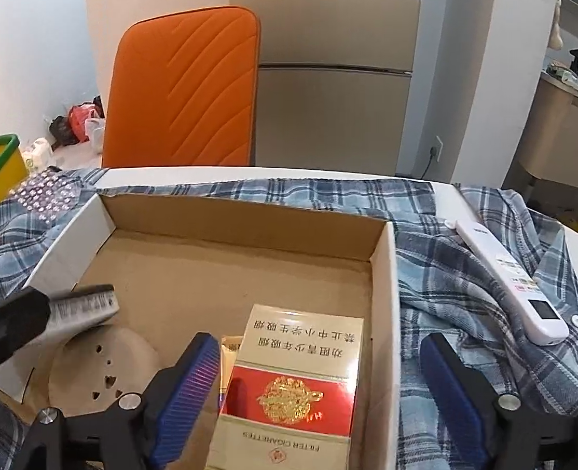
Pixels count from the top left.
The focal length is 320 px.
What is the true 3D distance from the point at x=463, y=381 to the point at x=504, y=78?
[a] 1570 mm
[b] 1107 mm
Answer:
[b]
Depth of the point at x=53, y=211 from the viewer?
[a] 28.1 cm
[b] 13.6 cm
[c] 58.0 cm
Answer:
[a]
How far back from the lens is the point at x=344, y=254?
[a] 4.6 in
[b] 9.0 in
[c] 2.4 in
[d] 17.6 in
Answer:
[b]
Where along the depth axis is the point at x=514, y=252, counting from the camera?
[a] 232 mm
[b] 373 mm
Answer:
[a]
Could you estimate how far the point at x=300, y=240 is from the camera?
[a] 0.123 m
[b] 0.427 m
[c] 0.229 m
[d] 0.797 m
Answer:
[c]
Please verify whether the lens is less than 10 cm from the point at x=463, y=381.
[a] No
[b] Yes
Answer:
[b]
